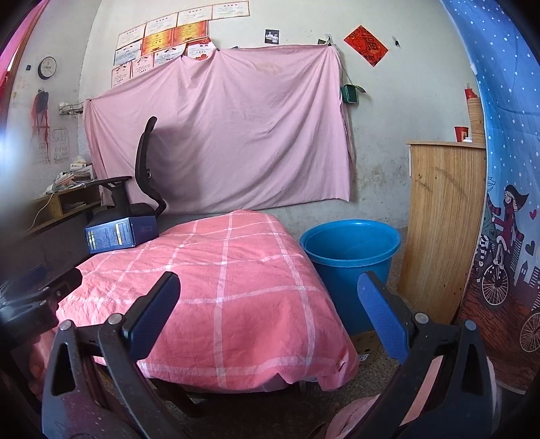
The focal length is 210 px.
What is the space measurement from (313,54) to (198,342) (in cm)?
157.2

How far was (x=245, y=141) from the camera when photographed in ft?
4.018

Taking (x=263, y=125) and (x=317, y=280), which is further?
(x=263, y=125)

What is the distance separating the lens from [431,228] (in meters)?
0.594

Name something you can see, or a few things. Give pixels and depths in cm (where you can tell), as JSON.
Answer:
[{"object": "cardboard box", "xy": [367, 344]}, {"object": "wooden cabinet", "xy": [441, 223], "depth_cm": 53.8}, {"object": "blue plastic bucket", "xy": [350, 262], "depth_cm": 37.8}]

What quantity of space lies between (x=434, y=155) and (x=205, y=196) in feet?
4.082

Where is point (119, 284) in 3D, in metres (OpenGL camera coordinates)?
(-0.259, -0.123, -0.280)

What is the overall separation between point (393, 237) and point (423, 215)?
34.9cm

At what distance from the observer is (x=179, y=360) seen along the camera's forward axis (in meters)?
0.159

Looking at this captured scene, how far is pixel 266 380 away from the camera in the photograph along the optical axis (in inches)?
5.52

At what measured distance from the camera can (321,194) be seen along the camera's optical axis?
135.8 centimetres

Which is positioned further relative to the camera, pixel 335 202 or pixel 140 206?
pixel 335 202

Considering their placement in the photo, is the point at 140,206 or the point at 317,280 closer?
the point at 317,280

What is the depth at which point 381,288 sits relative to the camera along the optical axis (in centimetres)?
8.6

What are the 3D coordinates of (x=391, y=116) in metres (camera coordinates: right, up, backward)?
(0.961, 0.755, -1.258)

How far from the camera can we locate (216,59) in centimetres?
106.0

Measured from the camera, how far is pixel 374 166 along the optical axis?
1358mm

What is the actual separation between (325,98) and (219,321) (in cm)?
136.8
